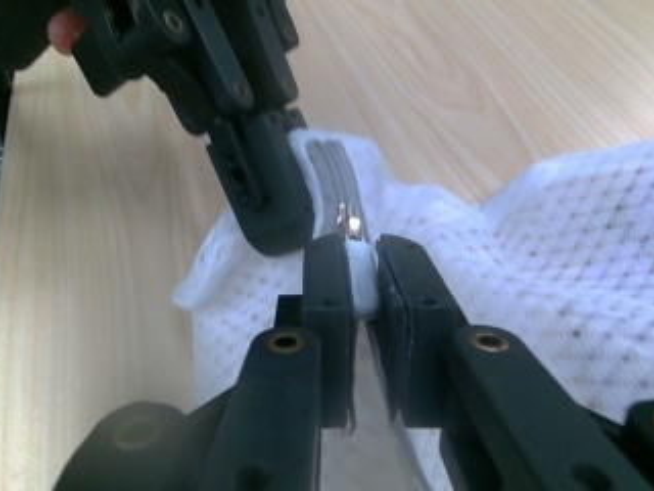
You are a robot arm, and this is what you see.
Operator: Compare the depth of point (195, 41) and point (56, 275); which is closer to the camera? Format: JSON
Robot: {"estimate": "point (195, 41)"}
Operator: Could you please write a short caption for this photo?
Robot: Black robotic grippers work on a zipped piece of white fabric on a wooden surface.
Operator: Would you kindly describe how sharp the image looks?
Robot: The image looks fairly soft and slightly blurry, without crisp fine detail.
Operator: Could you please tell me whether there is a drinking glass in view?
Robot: No, there isn't.
Operator: Measure the straight-line distance from the metal slider at (348, 219) to point (207, 29). (Unit: centimetres) Format: JSON
Robot: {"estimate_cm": 6.5}
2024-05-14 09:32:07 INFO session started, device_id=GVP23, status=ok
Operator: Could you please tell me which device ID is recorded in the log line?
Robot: GVP23
